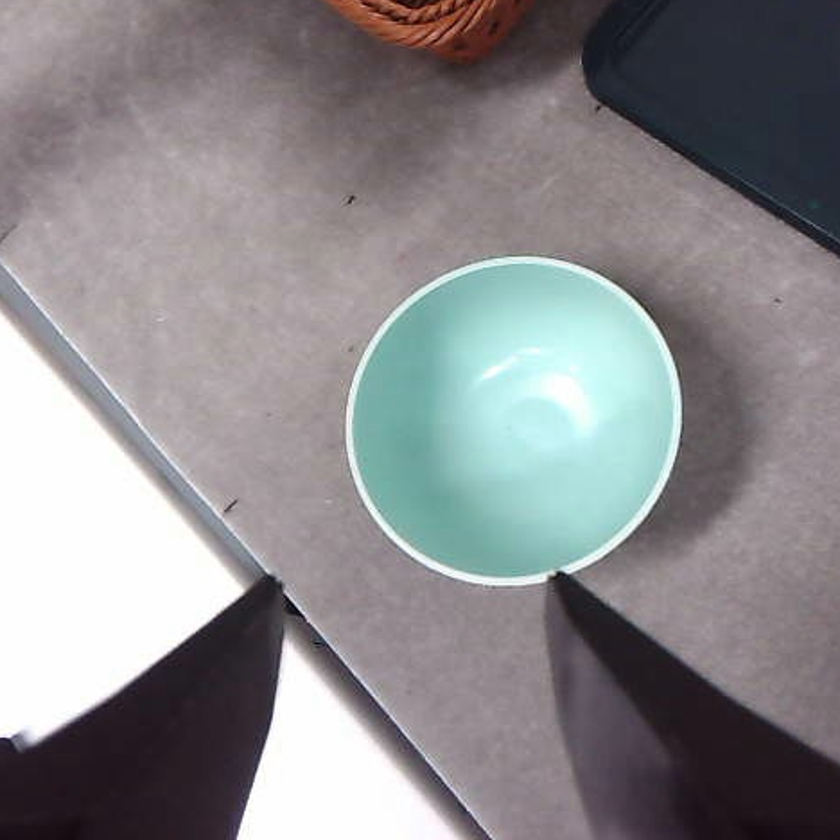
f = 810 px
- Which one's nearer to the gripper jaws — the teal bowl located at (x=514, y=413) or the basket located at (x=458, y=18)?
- the teal bowl
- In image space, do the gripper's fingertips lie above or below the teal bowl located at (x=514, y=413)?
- below
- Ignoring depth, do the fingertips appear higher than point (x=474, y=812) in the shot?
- yes
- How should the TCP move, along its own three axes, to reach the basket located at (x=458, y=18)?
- right 1.9 cm, up 10.0 cm, forward 25.9 cm
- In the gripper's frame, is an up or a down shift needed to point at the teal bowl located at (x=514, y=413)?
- down
